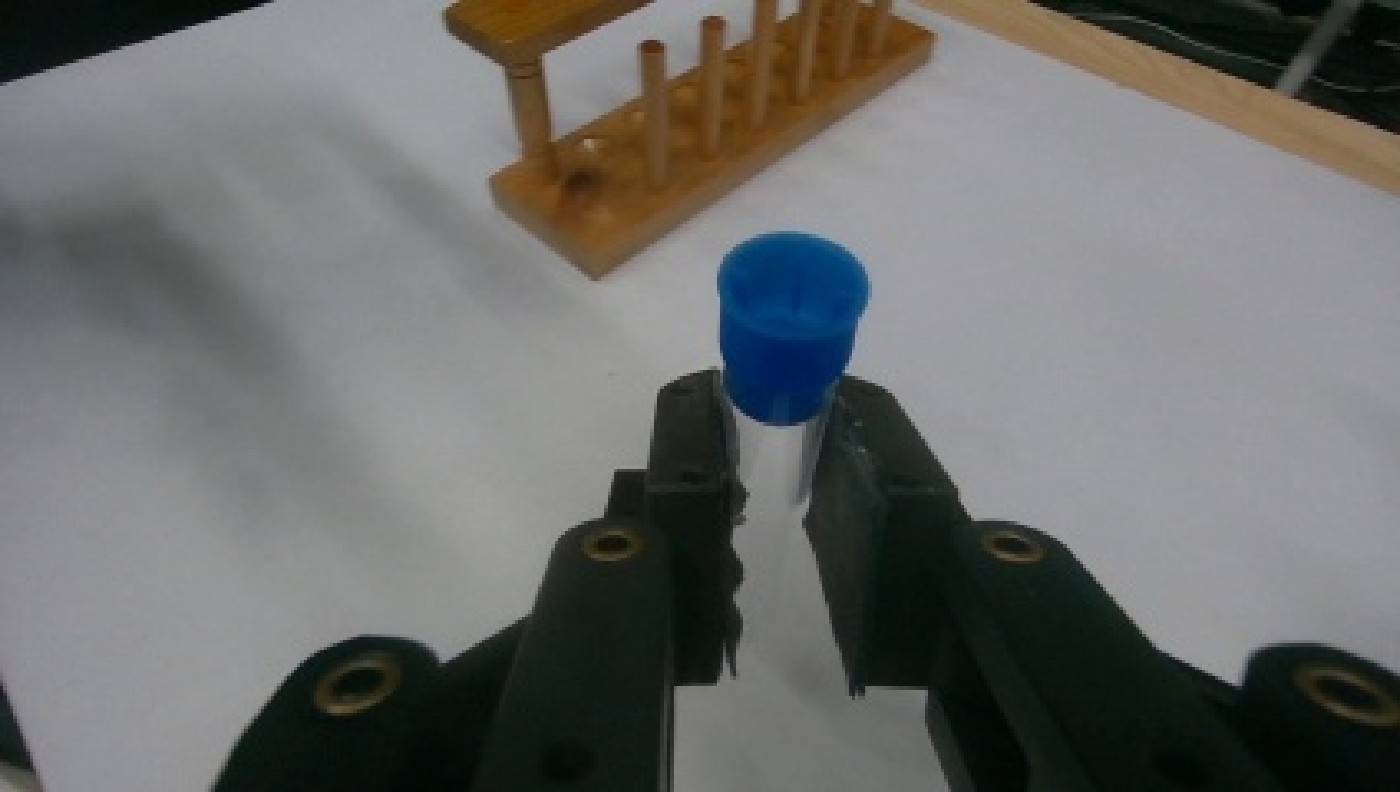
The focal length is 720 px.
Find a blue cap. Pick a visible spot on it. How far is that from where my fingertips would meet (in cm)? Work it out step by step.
Where the fingertips would meet: at (755, 437), depth ≈ 11.2 cm
Blue cap: at (794, 321), depth ≈ 6.7 cm
Ahead = object depth - fingertip depth = 6.7 - 11.2 = -4.5 cm
Right of the fingertips ≈ 0.0 cm
Down from the fingertips ≈ -1.3 cm
Total distance = √(ahead² + right² + down²) = √((-4.5)² + 0.0² + (-1.3)²) = 4.7 cm
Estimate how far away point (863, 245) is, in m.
0.297
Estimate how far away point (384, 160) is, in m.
0.332
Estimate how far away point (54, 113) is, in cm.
35.4
